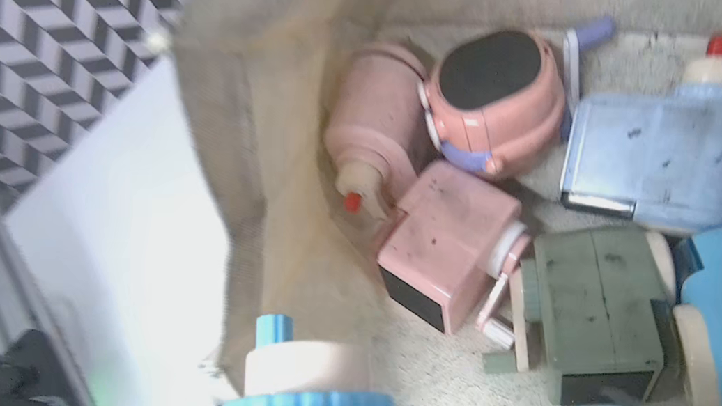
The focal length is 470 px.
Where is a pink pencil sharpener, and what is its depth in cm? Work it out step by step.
Position in the image: (458, 239)
Endpoints: (398, 210), (497, 279)
Apparent span = sqrt((497 - 398)^2 + (279 - 210)^2) = 121 px
Real span ≈ 6.1 cm
Distance = focal length * real span / apparent span = 470 * 6.1 / 121 = 23.7 cm
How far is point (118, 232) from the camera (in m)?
0.41
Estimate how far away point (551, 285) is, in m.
0.21
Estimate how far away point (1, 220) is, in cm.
46.5
